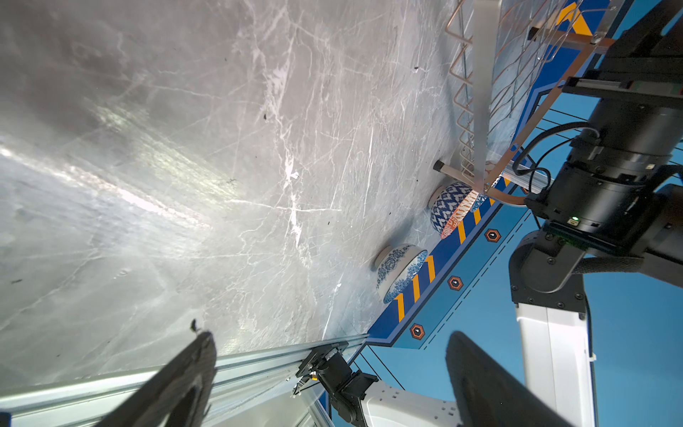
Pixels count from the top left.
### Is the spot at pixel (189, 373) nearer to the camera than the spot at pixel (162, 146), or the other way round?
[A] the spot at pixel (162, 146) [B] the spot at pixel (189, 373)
B

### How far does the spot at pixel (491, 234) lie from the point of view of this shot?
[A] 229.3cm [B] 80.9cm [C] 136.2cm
B

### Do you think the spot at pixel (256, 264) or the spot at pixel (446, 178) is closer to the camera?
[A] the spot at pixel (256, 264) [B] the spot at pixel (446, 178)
A

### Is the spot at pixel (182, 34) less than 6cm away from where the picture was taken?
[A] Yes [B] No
B

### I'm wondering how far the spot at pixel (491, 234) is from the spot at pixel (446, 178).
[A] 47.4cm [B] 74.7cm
A

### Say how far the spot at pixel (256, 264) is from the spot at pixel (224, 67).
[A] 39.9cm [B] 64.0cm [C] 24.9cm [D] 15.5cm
D

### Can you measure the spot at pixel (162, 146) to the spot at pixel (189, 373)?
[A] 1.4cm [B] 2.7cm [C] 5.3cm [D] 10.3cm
D

